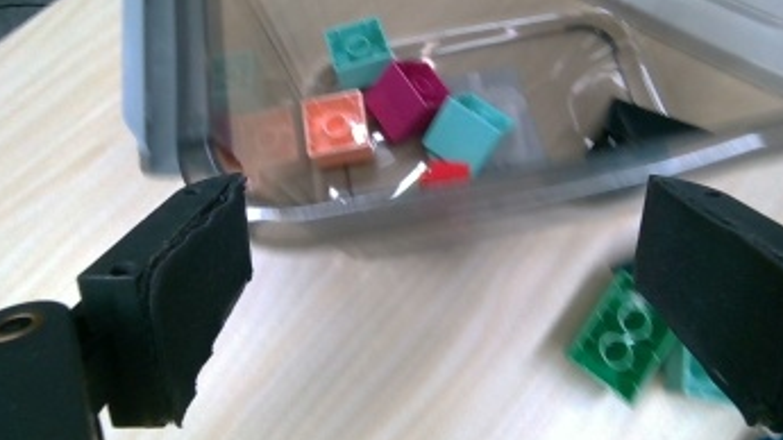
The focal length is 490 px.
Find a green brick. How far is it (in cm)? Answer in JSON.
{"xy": [625, 339], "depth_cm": 21.6}
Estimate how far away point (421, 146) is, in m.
0.268
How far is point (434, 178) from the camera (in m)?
0.229
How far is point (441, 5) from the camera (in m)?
0.308
